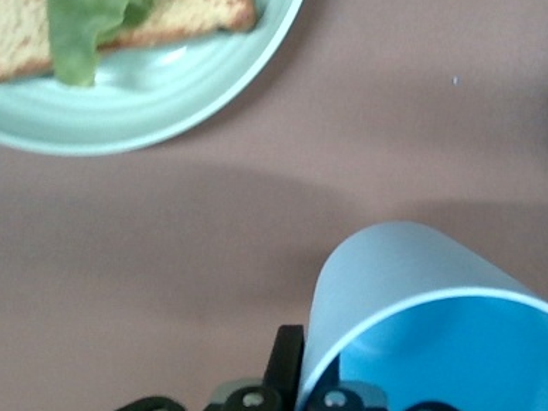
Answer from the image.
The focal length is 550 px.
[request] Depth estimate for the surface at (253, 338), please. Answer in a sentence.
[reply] The distance between the lens and the surface at (253, 338) is 27.2 cm.
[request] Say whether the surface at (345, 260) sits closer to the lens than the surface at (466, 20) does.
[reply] Yep.
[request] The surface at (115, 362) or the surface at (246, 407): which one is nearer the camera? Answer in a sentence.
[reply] Comparing how far the surface at (115, 362) and the surface at (246, 407) are from the camera, the nearer is the surface at (246, 407).
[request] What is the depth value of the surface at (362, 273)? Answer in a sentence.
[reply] The surface at (362, 273) lies at roughly 15.9 cm from the camera.
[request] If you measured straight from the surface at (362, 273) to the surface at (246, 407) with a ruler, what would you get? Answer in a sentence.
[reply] The surface at (362, 273) and the surface at (246, 407) sit about 5.5 cm from each other.
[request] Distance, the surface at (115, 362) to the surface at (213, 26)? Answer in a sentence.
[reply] The surface at (115, 362) and the surface at (213, 26) are 17.1 cm apart.
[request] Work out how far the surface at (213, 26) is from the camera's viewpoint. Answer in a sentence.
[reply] The surface at (213, 26) lies at roughly 21.2 cm from the camera.
